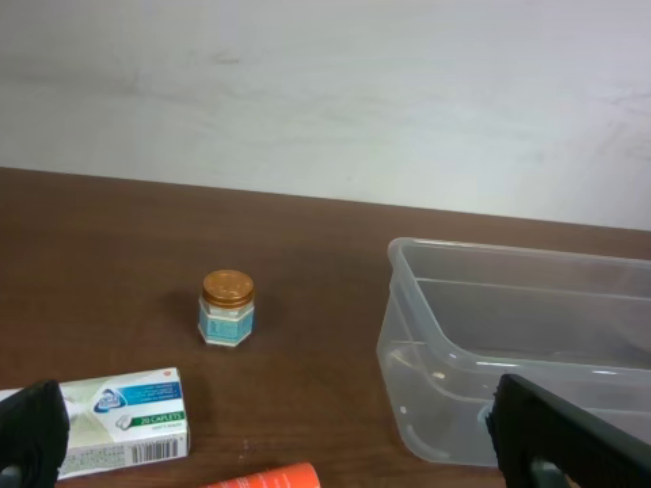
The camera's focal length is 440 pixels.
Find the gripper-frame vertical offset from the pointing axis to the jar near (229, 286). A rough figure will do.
down 0.11 meters
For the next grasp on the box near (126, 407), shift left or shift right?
left
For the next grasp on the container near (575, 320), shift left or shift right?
right
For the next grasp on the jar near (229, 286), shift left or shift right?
left
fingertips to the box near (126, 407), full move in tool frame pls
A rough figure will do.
left 0.09 meters; down 0.13 meters; forward 0.12 meters
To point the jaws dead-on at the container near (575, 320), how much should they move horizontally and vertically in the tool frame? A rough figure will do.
right 0.25 meters; down 0.15 meters
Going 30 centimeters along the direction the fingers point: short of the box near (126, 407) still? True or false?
false
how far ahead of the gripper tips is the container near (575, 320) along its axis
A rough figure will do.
0.23 meters
